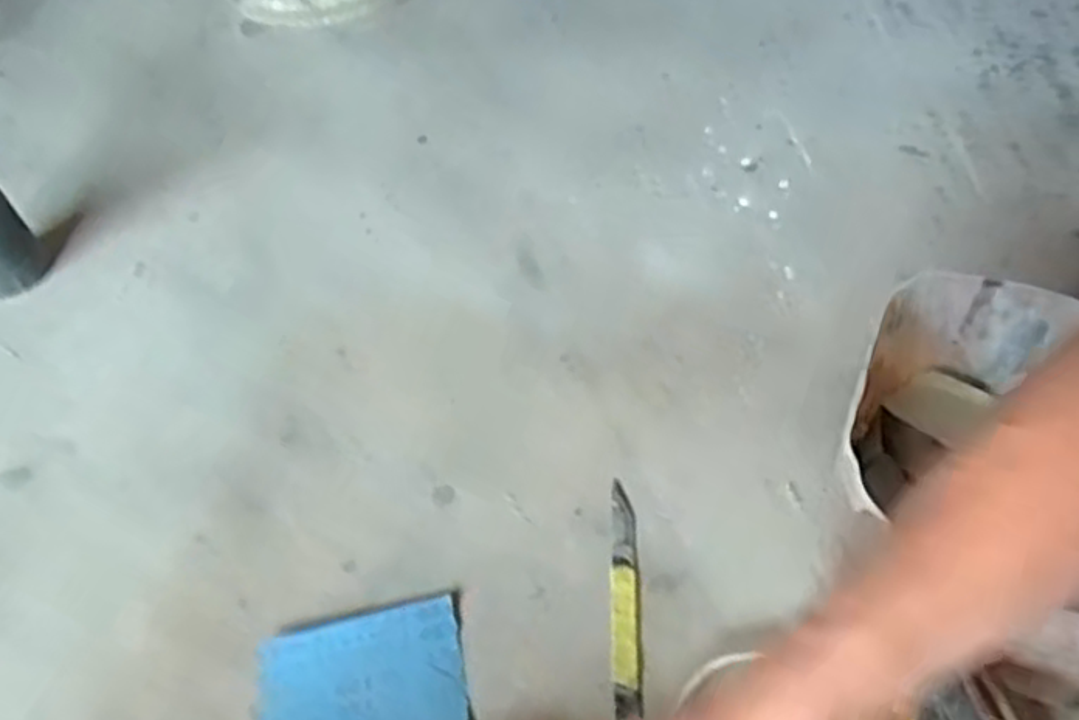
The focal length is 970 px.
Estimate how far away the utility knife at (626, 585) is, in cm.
70.7
